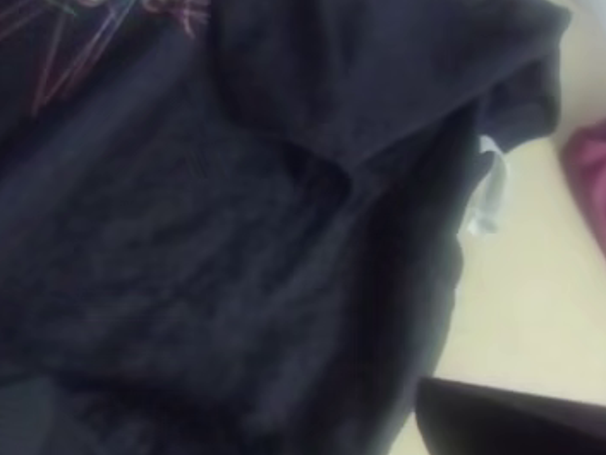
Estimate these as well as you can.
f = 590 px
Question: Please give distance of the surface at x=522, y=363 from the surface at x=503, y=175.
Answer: Approximately 9.9 cm.

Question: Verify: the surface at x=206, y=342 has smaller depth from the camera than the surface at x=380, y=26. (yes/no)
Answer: Yes.

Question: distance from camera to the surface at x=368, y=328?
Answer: Approximately 22.7 cm.

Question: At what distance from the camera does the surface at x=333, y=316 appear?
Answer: Approximately 22.7 cm.

